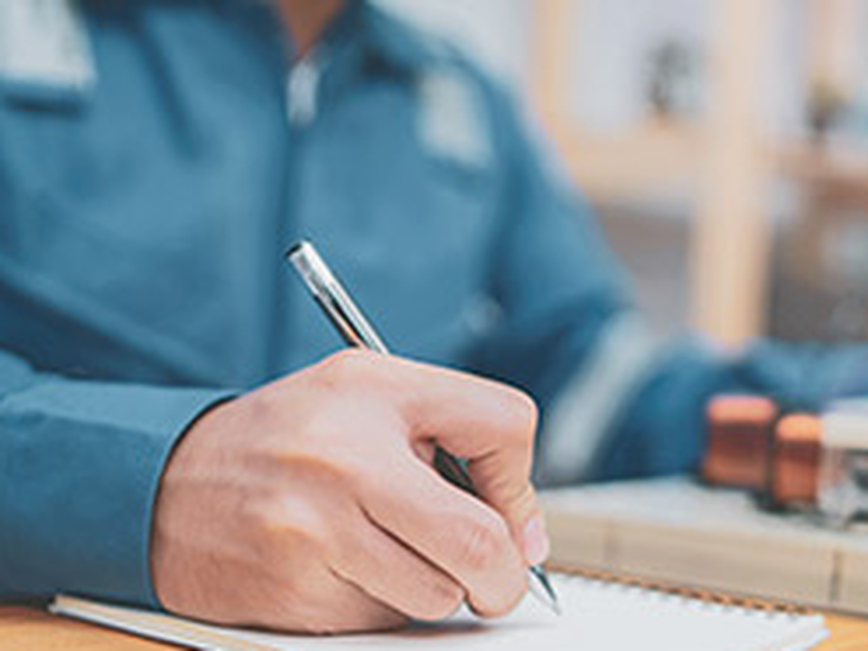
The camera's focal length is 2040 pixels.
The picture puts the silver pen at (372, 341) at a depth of 59cm.
